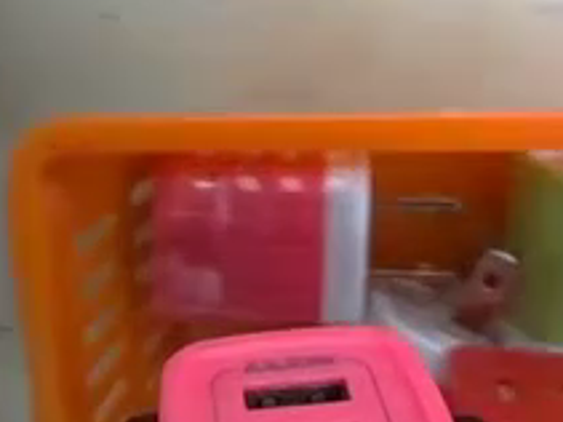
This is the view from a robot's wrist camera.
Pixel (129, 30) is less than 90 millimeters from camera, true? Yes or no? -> no
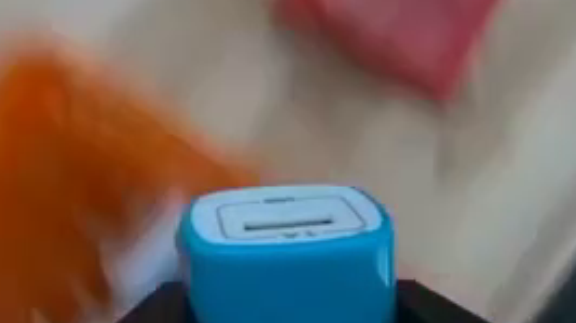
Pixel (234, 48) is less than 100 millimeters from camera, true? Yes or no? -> no
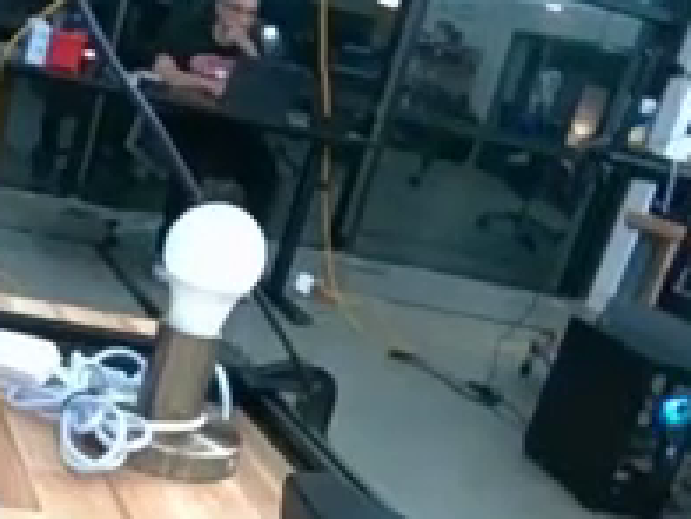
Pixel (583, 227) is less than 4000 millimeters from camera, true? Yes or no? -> no
